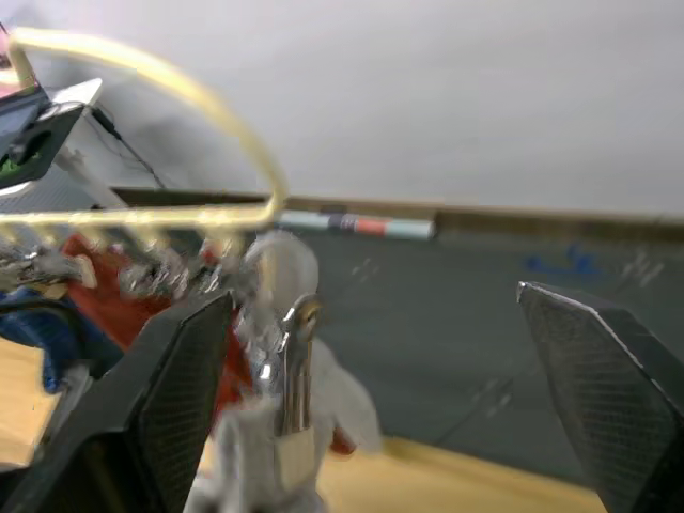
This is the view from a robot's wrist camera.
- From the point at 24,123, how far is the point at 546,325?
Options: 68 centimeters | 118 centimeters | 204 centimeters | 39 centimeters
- 118 centimeters
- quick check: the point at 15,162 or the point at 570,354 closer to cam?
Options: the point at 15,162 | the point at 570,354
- the point at 570,354
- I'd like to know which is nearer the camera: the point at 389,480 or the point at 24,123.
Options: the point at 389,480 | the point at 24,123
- the point at 389,480
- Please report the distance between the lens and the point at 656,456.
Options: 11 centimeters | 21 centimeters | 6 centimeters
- 6 centimeters
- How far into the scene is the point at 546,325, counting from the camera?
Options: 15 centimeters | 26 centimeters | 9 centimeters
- 9 centimeters
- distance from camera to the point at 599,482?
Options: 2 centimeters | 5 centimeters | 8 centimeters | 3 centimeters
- 8 centimeters
